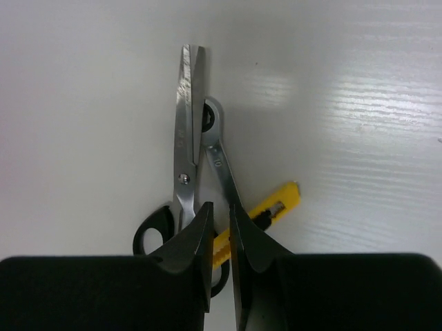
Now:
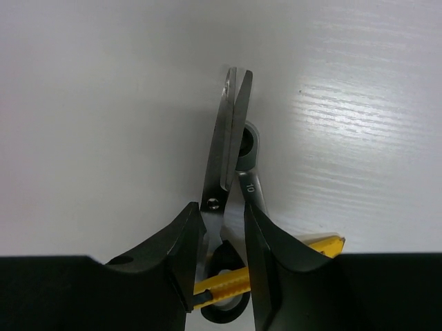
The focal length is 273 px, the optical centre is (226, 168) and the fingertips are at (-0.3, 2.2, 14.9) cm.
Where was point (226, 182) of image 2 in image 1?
[193, 158]
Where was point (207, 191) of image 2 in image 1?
[177, 168]
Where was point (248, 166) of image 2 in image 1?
[212, 142]
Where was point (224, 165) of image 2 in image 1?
[189, 142]
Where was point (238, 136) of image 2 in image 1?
[199, 113]
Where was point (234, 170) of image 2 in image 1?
[199, 145]
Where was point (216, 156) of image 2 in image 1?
[181, 136]
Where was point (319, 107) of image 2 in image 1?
[276, 78]
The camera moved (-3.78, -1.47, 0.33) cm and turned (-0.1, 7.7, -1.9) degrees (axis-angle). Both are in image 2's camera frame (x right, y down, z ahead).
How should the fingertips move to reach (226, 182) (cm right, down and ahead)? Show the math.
In image 1: (193, 158)
Lens distortion: small
With the camera's turn undone = (193, 158) rotated by (0.1, -7.7, 1.9) degrees = (155, 156)
Shift in x = 155 − 226 = -71 px
Pixels from centre = 155 − 226 = -71 px
Depth = (focal length × move right − pixels from centre × move ahead) / shift = (273 × (-3.78) − (-71) × 0.33) / (-71) = (-1031.94 − (-23.43)) / (-71) = -1008.51 / (-71) = 14.2 cm
Right of the camera = (x − centre x) × depth / focal length = (226 − 226) × 14.2 / 273 = 0.0 cm
Down from the camera = (y − centre y) × depth / focal length = (182 − 168) × 14.2 / 273 = 0.7 cm
From the fingertips = (right, down, depth) − fingertips = (0.0, 0.7, 14.2) − (-0.3, 2.2, 14.9) = (0.3, -1.5, -0.7) cm
Between the fingers? maybe
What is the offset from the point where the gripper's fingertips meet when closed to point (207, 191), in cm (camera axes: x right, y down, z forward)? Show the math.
In image 1: (177, 168)
Lens distortion: small
With the camera's turn undone = (177, 168) rotated by (0.1, -7.7, 1.9) degrees = (138, 165)
Shift in x = 138 − 207 = -69 px
Pixels from centre = 138 − 226 = -88 px
Depth = (focal length × move right − pixels from centre × move ahead) / shift = (273 × (-3.78) − (-88) × 0.33) / (-69) = (-1031.94 − (-29.04)) / (-69) = -1002.9 / (-69) = 14.5 cm
Right of the camera = (x − centre x) × depth / focal length = (207 − 226) × 14.5 / 273 = -1.0 cm
Down from the camera = (y − centre y) × depth / focal length = (191 − 168) × 14.5 / 273 = 1.2 cm
From the fingertips = (right, down, depth) − fingertips = (-1.0, 1.2, 14.5) − (-0.3, 2.2, 14.9) = (-0.7, -1.0, -0.4) cm
Between the fingers? yes
